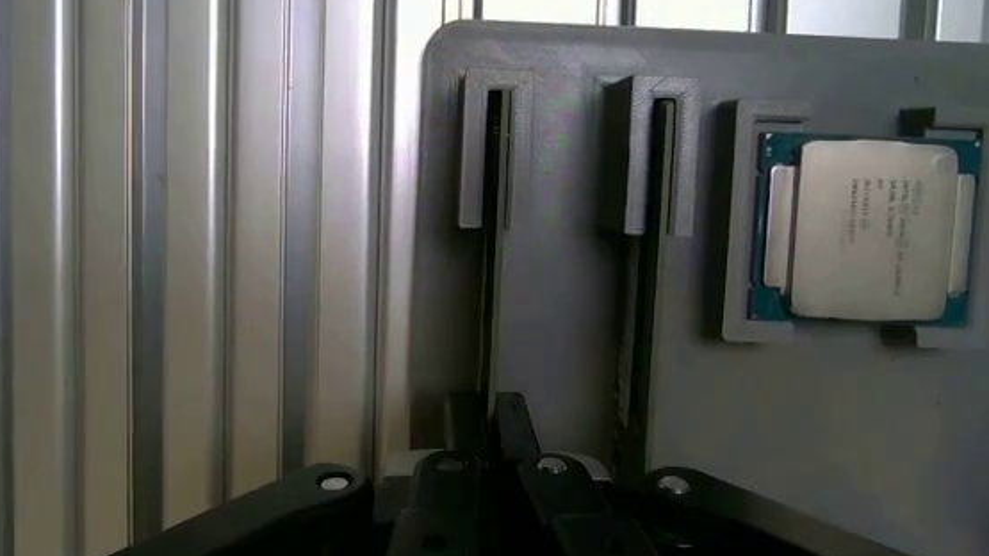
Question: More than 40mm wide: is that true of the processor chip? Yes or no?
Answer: Yes

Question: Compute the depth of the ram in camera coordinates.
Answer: Looks like 161mm.

